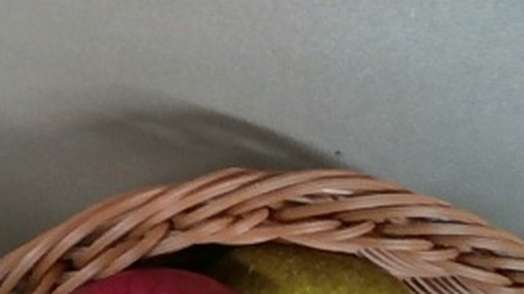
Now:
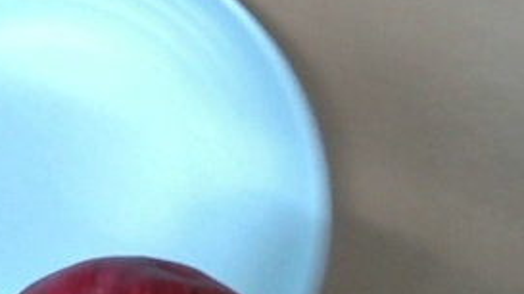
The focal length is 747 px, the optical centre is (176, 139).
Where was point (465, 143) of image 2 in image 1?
out of view
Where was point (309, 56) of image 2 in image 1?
out of view
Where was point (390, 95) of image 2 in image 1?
out of view
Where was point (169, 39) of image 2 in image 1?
out of view
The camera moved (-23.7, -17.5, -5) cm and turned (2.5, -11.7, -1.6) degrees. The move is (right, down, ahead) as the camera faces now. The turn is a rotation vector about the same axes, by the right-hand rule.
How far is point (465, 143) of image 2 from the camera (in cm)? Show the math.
In image 1: out of view, so can't triangulate
Depth by eye: about 26.4 cm
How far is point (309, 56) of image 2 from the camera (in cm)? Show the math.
In image 1: out of view, so can't triangulate
Depth by eye: about 26.1 cm
